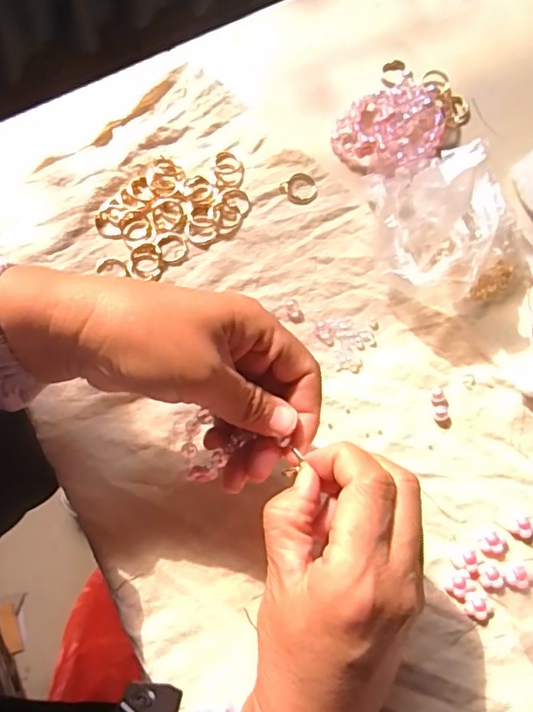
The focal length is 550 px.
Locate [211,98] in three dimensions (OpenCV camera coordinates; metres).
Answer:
(-0.042, -0.188, 0.422)

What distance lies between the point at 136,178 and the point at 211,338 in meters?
0.202

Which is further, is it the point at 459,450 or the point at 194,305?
the point at 459,450

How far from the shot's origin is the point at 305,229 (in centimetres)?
39.5

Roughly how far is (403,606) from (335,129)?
13.14 inches

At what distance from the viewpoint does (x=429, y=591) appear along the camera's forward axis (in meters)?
0.313

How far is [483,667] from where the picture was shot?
300 mm

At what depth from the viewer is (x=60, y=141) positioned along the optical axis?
409 millimetres

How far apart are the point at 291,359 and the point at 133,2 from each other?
833 millimetres

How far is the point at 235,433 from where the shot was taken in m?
0.284

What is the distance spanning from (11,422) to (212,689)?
9.62 inches

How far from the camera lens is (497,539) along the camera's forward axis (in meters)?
0.321

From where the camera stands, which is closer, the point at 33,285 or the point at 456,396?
the point at 33,285

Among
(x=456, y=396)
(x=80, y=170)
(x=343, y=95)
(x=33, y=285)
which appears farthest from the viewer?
(x=343, y=95)

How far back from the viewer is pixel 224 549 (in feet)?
1.028

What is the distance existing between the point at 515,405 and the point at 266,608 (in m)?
0.209

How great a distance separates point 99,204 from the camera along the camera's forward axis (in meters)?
0.389

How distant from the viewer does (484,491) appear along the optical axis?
1.105 ft

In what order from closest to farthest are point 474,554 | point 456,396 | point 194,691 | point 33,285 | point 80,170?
point 33,285, point 194,691, point 474,554, point 456,396, point 80,170

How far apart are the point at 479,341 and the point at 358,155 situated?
158mm

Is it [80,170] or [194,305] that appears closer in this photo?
[194,305]

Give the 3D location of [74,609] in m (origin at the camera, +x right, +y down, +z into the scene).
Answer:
(-0.279, 0.368, 0.744)

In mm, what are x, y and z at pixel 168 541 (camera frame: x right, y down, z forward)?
(-59, 111, 315)
